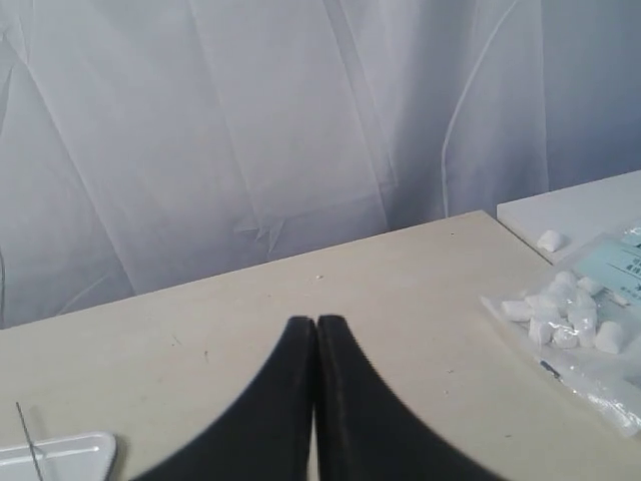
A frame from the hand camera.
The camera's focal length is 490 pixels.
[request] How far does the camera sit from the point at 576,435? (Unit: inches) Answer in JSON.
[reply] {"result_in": 16.3}
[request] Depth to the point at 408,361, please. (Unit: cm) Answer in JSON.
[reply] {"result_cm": 52.6}
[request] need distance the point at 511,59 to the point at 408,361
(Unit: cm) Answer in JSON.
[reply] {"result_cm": 53.3}
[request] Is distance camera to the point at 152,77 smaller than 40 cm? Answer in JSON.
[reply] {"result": false}
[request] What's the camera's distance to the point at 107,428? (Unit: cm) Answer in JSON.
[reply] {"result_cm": 51.8}
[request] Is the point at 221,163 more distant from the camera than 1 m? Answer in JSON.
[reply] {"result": false}
